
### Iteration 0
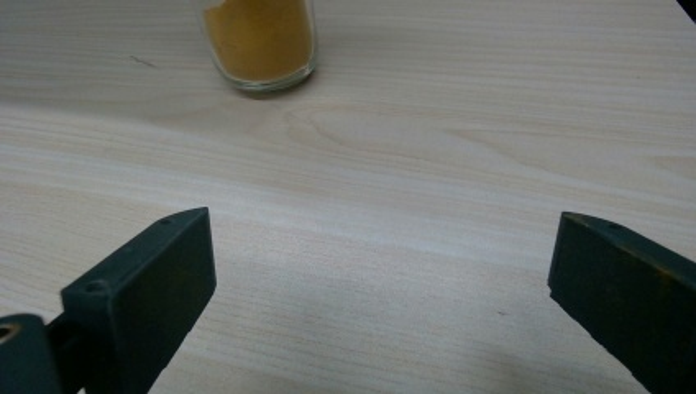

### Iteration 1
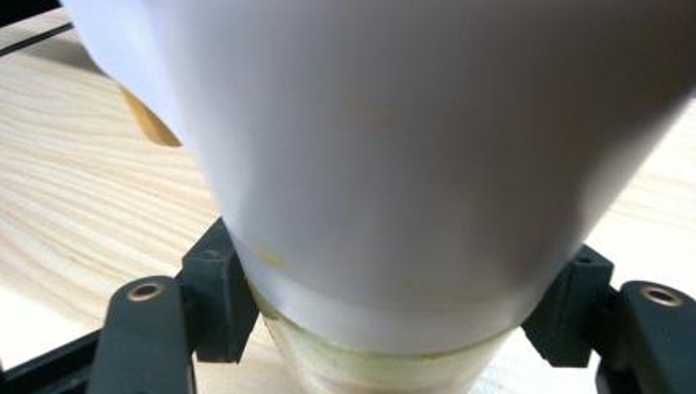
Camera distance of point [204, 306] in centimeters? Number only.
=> 7.3
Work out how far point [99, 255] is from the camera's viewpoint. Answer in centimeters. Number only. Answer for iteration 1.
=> 19.4
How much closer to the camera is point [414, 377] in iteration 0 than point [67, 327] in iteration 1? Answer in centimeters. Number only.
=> 4.4
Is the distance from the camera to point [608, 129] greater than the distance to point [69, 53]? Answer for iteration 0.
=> no
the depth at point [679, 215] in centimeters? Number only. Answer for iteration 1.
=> 21.9
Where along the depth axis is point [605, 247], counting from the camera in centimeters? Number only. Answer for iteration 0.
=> 7.3
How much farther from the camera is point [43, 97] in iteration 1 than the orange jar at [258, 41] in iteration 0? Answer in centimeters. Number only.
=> 10.8
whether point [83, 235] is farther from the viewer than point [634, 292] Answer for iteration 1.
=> yes
